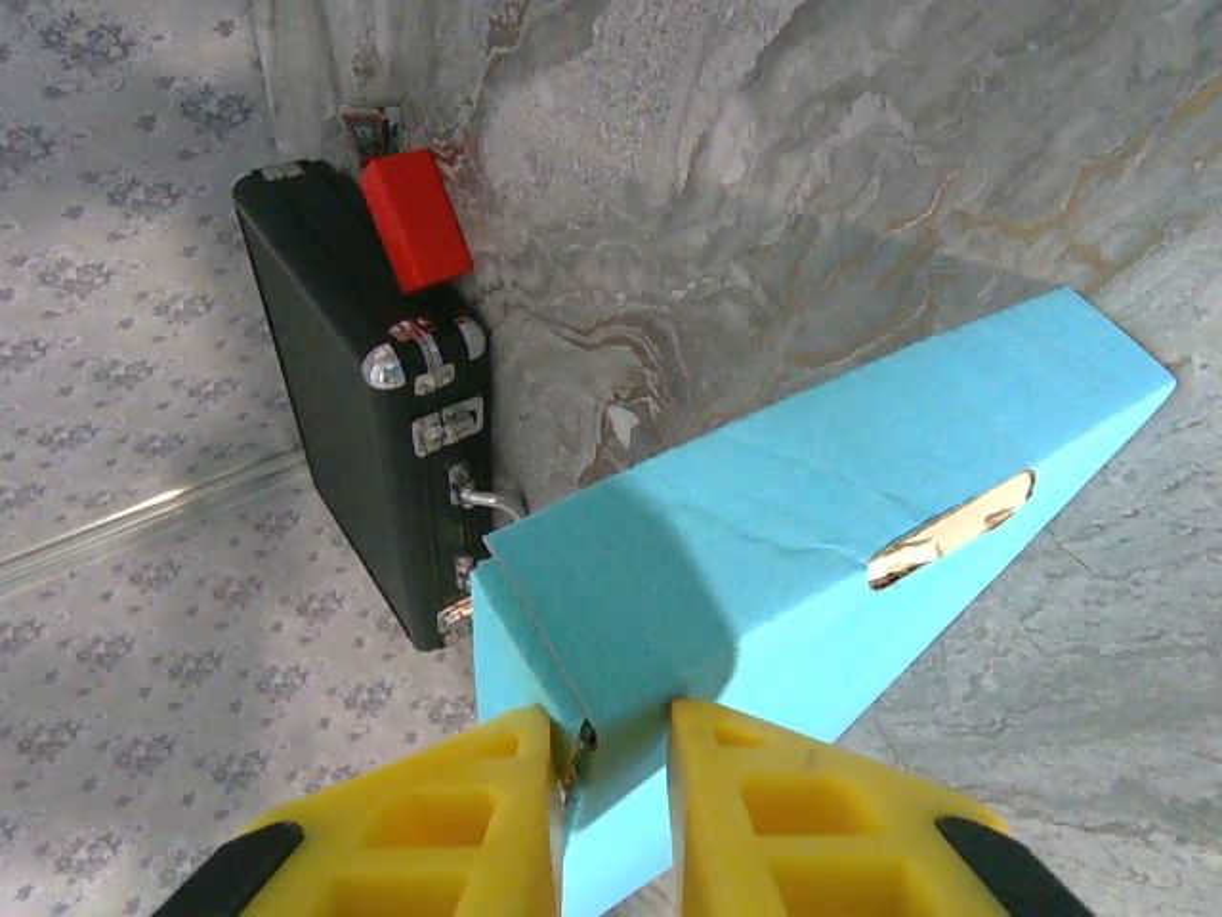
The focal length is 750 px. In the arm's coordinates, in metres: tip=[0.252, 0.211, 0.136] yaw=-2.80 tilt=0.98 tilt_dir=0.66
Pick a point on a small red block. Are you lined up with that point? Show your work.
Small red block: pixel (405, 190)
Going straight down, the gripper lands at: (736, 663)
Error right in the image ≈ -0.301 m
Error up in the image ≈ -0.041 m (as if seen from straight overhead; perspective puts the point's pixel above the landing spot)
Image right, in the arm's axes = (cos(yaw), sin(yaw)) = (cos(-2.80), sin(-2.80)) = (-0.942, -0.335)
Image up, in the arm's axes = (-sin(yaw), cos(yaw)) = (0.335, -0.942)
Move = error right × image right + error up × image up = -0.301 × (-0.942, -0.335) + (-0.041) × (0.335, -0.942) = (0.270, 0.139) m
New position = tip + move = (0.252, 0.211) + (0.270, 0.139) = (0.522, 0.350) m
Length of the move = √(0.270² + 0.139²) = 0.304 m
Lined up (within 0.02 m)? 0.304 ≥ 0.02, so no
